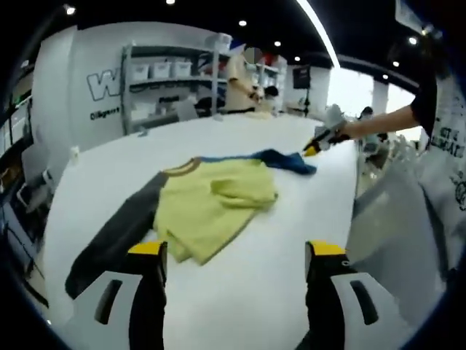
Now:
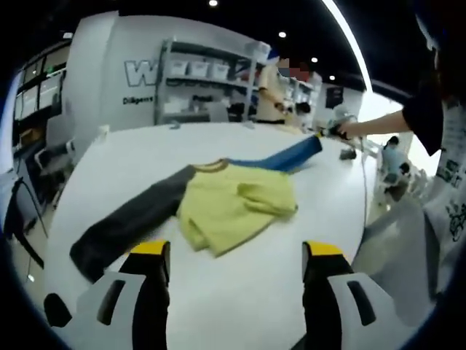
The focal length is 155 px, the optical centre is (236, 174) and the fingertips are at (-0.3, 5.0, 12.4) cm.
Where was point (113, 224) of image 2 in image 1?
[98, 248]
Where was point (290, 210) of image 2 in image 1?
[271, 200]
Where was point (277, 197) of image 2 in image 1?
[255, 189]
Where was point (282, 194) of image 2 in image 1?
[261, 184]
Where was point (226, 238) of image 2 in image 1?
[208, 242]
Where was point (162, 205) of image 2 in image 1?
[139, 220]
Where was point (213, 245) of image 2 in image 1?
[196, 253]
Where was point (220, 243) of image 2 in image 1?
[203, 250]
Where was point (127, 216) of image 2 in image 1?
[108, 237]
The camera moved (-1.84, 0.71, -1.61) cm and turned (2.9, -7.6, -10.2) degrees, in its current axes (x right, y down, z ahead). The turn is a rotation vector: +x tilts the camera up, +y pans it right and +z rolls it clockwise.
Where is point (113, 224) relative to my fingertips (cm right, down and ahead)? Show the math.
In image 1: (98, 248)
Lens distortion: too large to triangulate
Estimated depth ≈ 20.1 cm
Right of the camera ≈ -21.7 cm
Down from the camera ≈ 8.8 cm
Offset = (right, down, depth) - fingertips = (-21.7, 8.8, 20.1) - (-0.3, 5.0, 12.4) = (-21.4, 3.8, 7.7) cm
Is that point where the fingertips would close? no
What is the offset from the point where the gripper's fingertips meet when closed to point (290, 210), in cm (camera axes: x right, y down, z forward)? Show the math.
In image 1: (271, 200)
Lens distortion: small
With the camera's turn undone = (271, 200) rotated by (-2.9, 7.6, 10.2) degrees = (288, 217)
Shift in y = 217 - 210 = 7 px, too small to triangulate
Estimated depth ≈ 30.4 cm
Right of the camera ≈ 11.4 cm
Down from the camera ≈ 7.5 cm
Offset = (right, down, depth) - fingertips = (11.4, 7.5, 30.4) - (-0.3, 5.0, 12.4) = (11.7, 2.5, 18.0) cm
Is that point where the fingertips would close? no
